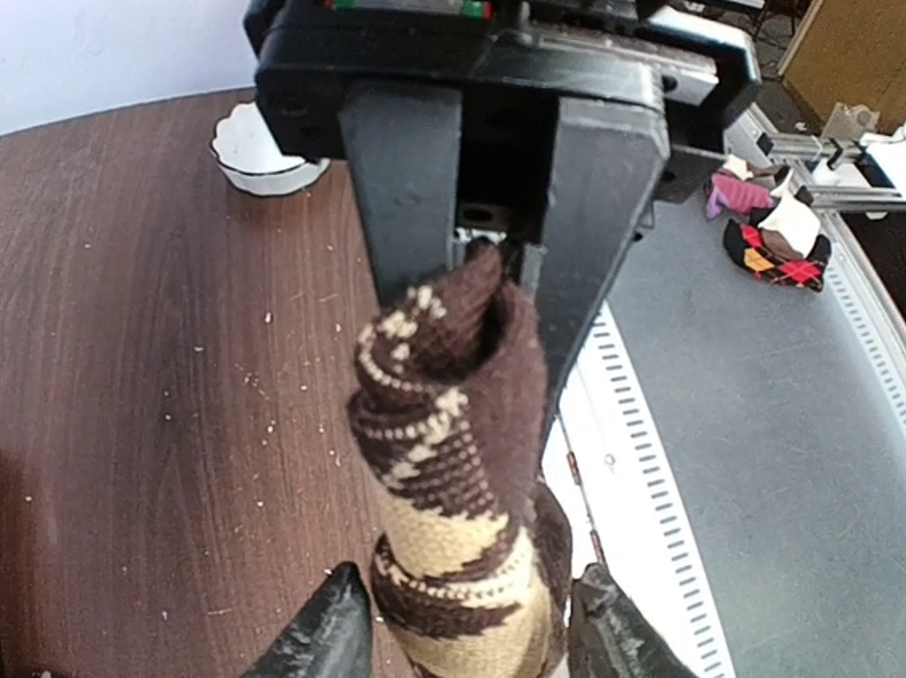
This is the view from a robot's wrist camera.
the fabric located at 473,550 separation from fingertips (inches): 1.2
